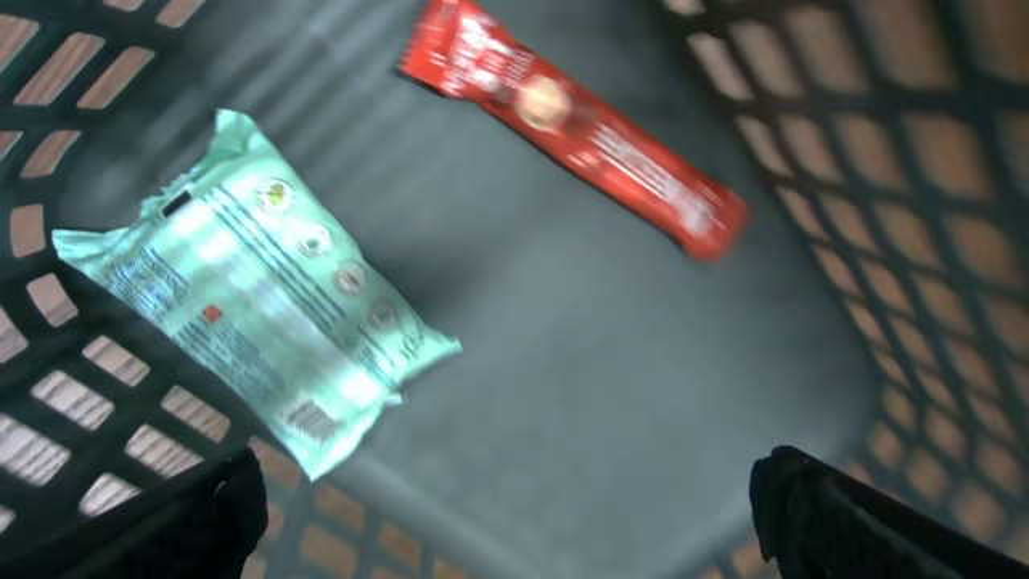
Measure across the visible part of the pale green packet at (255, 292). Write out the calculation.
True span ≈ 6.8 cm
Opposite edges: (189, 355), (335, 219)
Span in pixels = √((335 - 189)² + (355 - 219)²) = 200 px
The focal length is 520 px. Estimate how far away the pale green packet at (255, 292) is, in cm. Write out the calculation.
Depth = focal length × true span / span in pixels = 520 × 6.8 / 200 = 17.7 cm
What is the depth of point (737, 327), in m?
0.259
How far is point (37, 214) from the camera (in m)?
0.170
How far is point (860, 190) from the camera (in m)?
0.175
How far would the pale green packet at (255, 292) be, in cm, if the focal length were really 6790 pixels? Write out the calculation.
Depth = focal length × true span / span in pixels = 6790 × 6.8 / 200 = 230.9 cm
